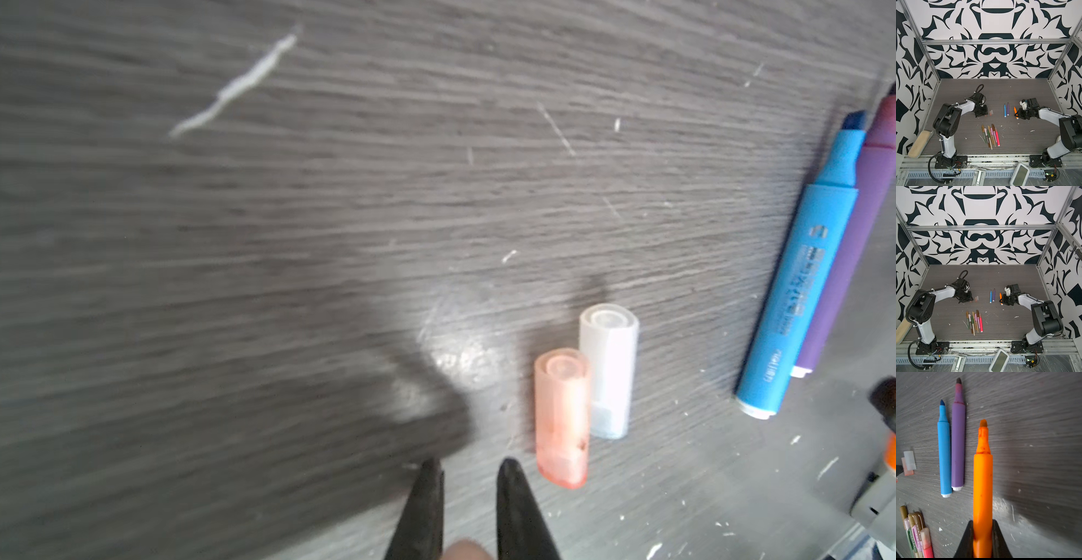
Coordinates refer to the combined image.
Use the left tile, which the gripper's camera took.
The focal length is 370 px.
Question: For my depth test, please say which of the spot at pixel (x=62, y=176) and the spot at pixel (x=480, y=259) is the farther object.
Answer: the spot at pixel (x=480, y=259)

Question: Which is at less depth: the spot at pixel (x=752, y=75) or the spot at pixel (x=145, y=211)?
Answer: the spot at pixel (x=145, y=211)

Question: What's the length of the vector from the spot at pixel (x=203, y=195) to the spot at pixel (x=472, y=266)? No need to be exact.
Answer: ~5 centimetres

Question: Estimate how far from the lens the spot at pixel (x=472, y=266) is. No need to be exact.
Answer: ~9 centimetres

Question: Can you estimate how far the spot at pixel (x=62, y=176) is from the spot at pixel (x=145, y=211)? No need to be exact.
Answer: ~1 centimetre

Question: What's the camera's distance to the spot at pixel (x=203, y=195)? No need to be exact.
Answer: ~6 centimetres

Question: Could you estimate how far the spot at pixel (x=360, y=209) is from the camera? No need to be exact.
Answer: ~7 centimetres

